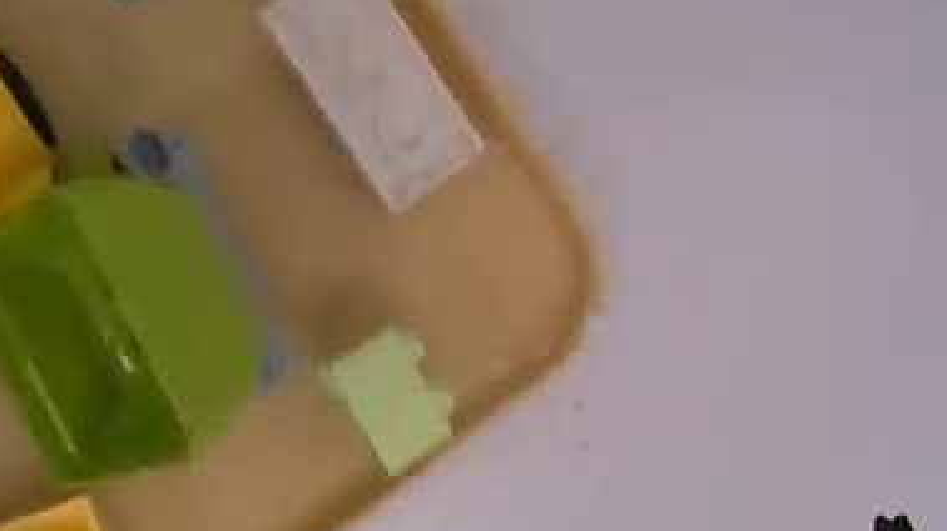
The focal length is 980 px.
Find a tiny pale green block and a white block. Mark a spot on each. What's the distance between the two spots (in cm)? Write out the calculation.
Tiny pale green block: at (394, 399), depth ≈ 24.9 cm
White block: at (374, 81), depth ≈ 26.9 cm
Difference across the image ≈ 8.4 cm
Depth difference = 26.9 - 24.9 = 2.0 cm
Total distance = sqrt(difference across the image^2 + depth difference^2) = sqrt(8.4^2 + 2.0^2) = 8.6 cm
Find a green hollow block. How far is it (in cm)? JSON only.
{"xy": [108, 326], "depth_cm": 21.4}
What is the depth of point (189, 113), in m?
0.269
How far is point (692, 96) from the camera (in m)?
0.299
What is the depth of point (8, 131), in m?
0.235
